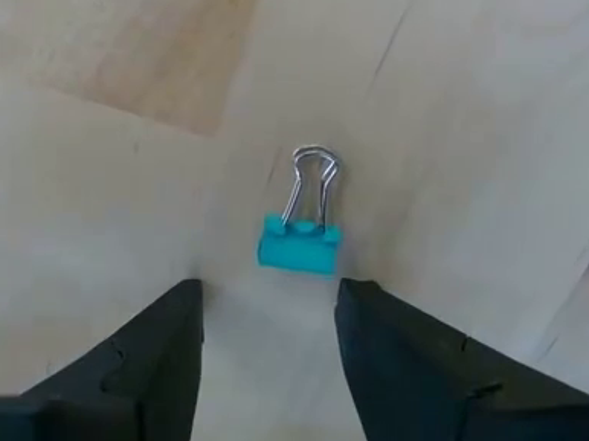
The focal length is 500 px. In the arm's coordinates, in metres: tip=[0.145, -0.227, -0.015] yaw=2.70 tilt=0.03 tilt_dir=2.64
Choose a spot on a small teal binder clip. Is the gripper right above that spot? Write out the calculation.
Small teal binder clip: at (299, 231)
Going straight down, the gripper lands at: (276, 301)
Offset right in the picture ≈ 0.004 m
Offset up in the picture ≈ 0.019 m
Picture right, in the arm's axes = (cos(yaw), sin(yaw)) = (cos(2.70), sin(2.70)) = (-0.904, 0.427)
Picture up, in the arm's axes = (-sin(yaw), cos(yaw)) = (-0.427, -0.904)
Move = offset right × picture right + offset up × picture up = 0.004 × (-0.904, 0.427) + 0.019 × (-0.427, -0.904) = (-0.012, -0.015) m
Target = tip + move = (0.145, -0.227) + (-0.012, -0.015) = (0.133, -0.242) m
Distance to move = √((-0.012)² + (-0.015)²) = 0.019 m
Lined up (within 0.02 m)? 0.019 < 0.02, so yes
